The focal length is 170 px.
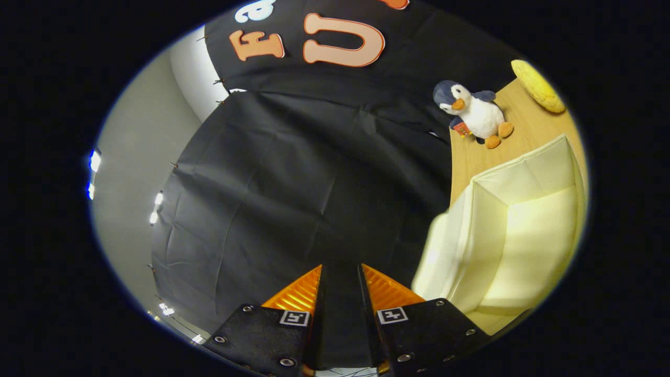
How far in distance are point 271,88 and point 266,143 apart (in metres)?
0.43

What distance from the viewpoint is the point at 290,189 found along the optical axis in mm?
755

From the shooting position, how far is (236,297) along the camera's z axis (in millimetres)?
574

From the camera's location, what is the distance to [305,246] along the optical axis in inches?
26.82

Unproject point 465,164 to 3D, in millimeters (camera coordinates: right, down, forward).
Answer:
(386, -110, 422)

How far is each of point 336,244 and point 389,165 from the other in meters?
0.48

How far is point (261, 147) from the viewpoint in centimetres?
81.7

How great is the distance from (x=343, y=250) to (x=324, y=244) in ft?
0.28

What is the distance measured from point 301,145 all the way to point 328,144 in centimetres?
13.9

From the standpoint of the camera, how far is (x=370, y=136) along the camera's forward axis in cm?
78.9

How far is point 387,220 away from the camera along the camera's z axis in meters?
0.74

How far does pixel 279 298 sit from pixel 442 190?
86.1cm

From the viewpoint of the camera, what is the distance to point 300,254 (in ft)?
2.20

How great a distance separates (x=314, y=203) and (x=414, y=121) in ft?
2.12

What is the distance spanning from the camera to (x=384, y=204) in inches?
29.88

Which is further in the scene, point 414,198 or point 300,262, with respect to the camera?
point 414,198

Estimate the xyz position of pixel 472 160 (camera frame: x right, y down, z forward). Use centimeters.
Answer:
(38.8, -11.9, 38.7)

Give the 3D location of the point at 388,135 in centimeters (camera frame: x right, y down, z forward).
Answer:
(23.1, -33.3, 76.9)

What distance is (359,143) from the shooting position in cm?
80.5
